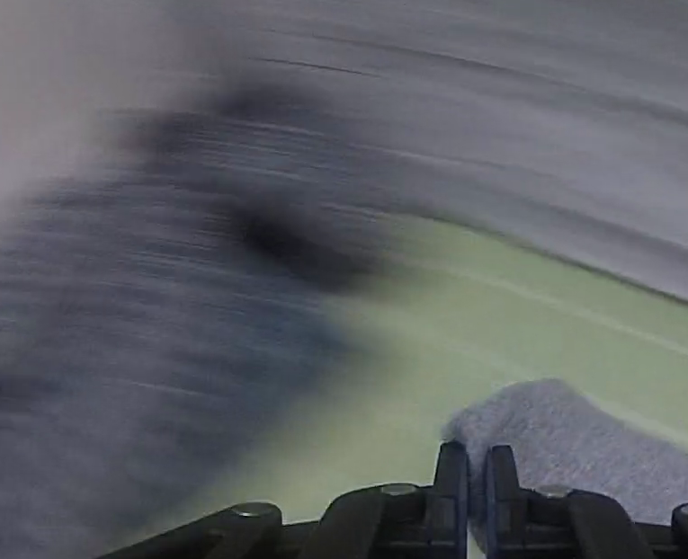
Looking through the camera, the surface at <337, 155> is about 38.7 centimeters away.
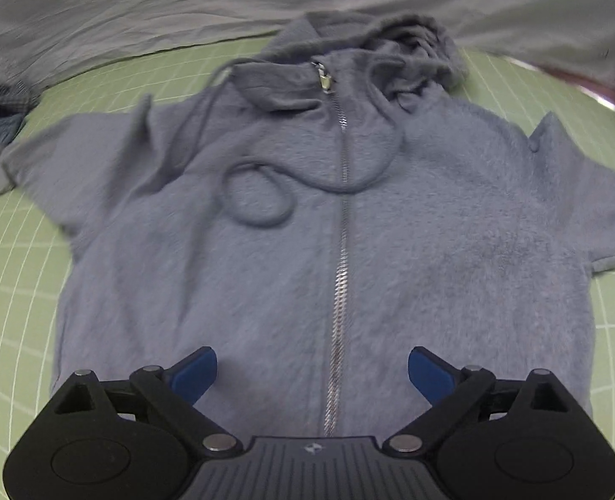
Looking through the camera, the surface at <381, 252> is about 18.4 centimeters away.
